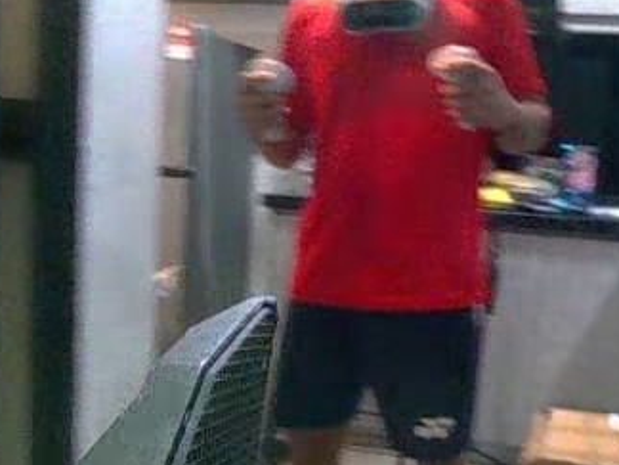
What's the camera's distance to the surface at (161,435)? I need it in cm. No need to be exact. roughly 8 centimeters
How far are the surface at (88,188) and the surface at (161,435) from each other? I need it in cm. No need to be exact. roughly 107 centimeters
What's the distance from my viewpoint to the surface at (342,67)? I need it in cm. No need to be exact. roughly 122 centimeters
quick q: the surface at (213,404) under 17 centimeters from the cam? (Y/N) Y
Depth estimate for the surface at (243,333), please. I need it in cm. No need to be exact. roughly 10 centimeters
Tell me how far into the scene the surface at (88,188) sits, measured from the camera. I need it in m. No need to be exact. roughly 1.11 meters
